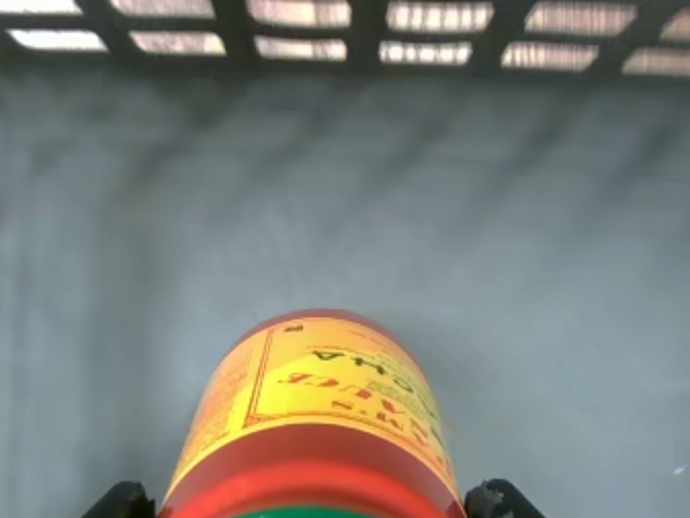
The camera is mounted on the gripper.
Prompt: what depth is the spot at pixel (396, 437) at
In cm, please.
Response: Around 8.4 cm

Prompt: Tell me the distance from the viewpoint to the spot at pixel (527, 164). In cm, please.
Response: Around 22.4 cm

Prompt: Where along the depth axis is the spot at pixel (367, 254), counting from the camera (cm)?
Response: Around 22.3 cm

Prompt: Under 52 cm from the camera, the spot at pixel (295, 183)? Return a boolean.
Response: True

Prompt: Say how far the spot at pixel (209, 109) is from the spot at pixel (295, 183). In cm, please.
Response: Around 3.7 cm

Prompt: The spot at pixel (209, 109) vs the spot at pixel (287, 457): how much deeper into the scene is the first (cm)?
Response: Around 14.6 cm

Prompt: How far into the scene is the spot at pixel (576, 197), counting from the camera (cm)?
Response: Around 22.5 cm

